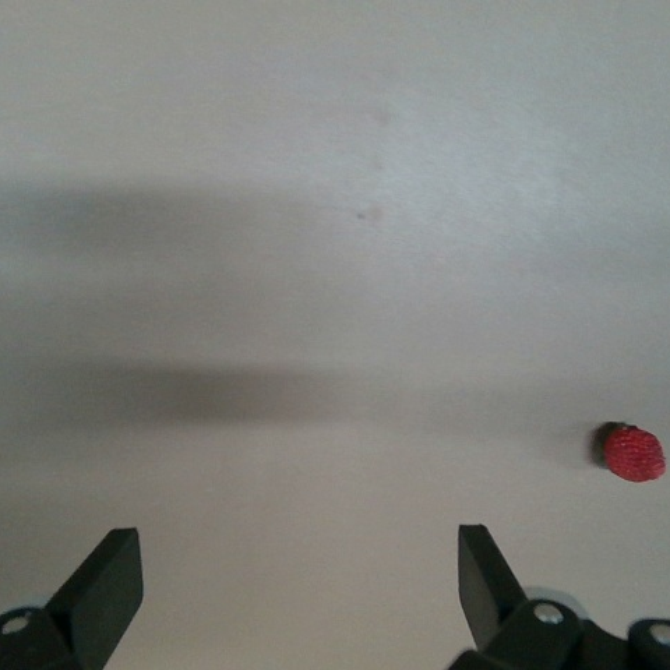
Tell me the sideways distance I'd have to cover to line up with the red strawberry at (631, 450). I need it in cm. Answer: 17.8 centimeters to the right.
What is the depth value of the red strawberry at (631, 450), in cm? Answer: 30.1 centimeters.
